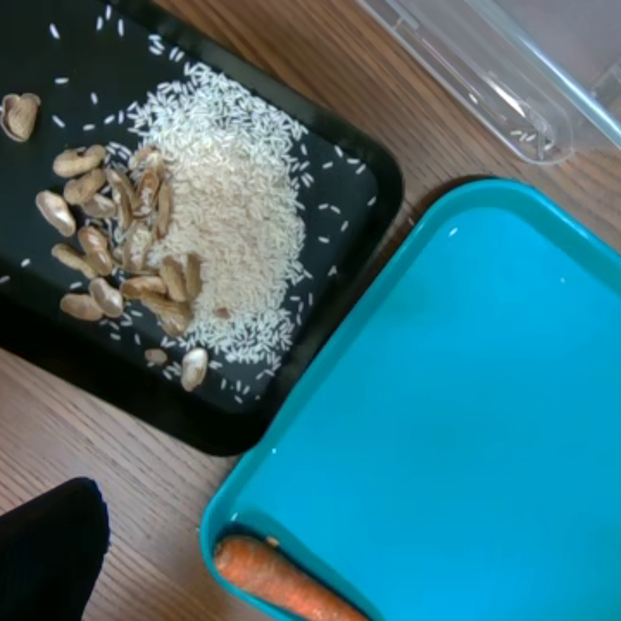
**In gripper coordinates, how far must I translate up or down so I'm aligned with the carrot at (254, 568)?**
Down: 21.2 centimeters

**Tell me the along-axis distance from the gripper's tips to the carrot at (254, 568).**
16.1 centimeters

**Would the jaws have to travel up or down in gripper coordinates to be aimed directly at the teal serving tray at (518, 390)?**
Down

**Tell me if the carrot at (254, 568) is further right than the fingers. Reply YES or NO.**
NO

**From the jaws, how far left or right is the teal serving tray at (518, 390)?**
Right: 9.1 centimeters

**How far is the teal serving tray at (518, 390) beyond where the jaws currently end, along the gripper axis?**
21.4 centimeters

